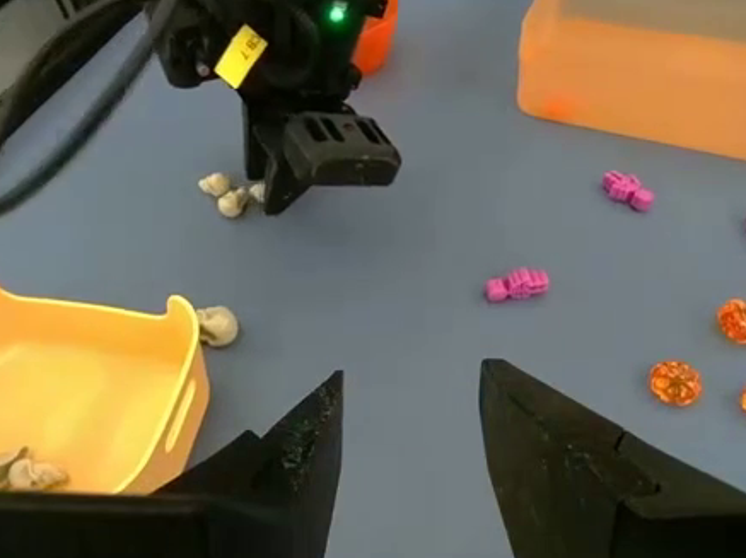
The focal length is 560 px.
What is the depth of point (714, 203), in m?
0.358
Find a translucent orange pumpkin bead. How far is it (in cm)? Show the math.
Pixel: (675, 377)
Endpoints: (651, 383), (700, 383)
Apparent size = 700 − 651 = 49 px
Real size ≈ 2.4 cm
Depth = focal length × real size ÷ apparent size = 560 × 2.4 ÷ 49 = 27.4 cm
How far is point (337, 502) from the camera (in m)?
0.254
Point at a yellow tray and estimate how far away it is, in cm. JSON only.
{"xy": [67, 379], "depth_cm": 29.8}
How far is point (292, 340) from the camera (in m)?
0.310
